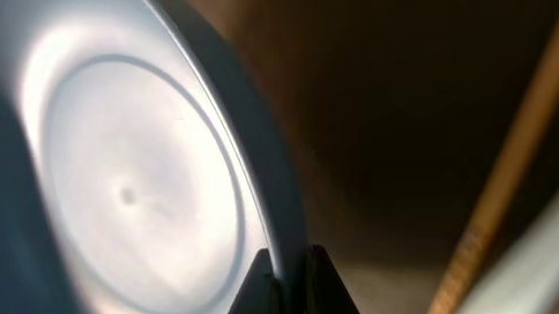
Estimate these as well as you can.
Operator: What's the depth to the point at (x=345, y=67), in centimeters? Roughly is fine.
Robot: 17 centimeters
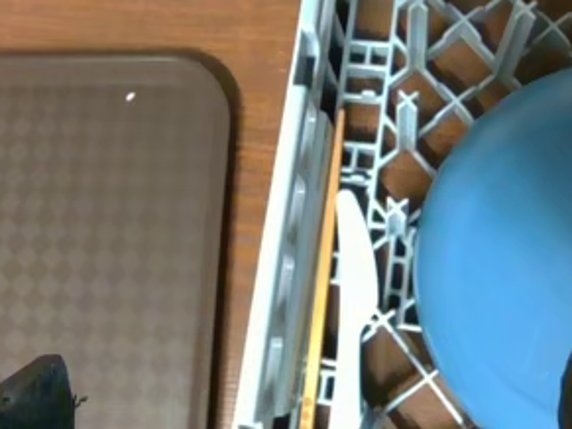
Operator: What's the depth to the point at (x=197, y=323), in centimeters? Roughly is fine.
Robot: 39 centimeters
